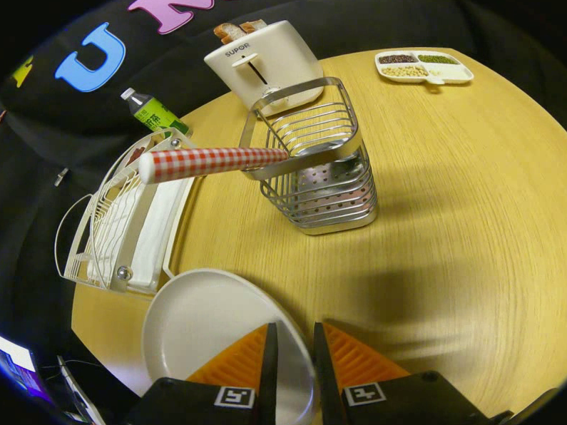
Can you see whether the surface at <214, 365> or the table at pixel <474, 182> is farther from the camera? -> the table at pixel <474, 182>
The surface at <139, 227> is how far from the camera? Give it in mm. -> 225 mm, roughly.
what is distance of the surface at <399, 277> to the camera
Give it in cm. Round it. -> Depth: 14 cm.
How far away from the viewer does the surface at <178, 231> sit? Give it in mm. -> I'd estimate 290 mm.
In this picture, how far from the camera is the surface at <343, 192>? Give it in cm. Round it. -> About 15 cm.
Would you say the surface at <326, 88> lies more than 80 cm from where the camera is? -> No
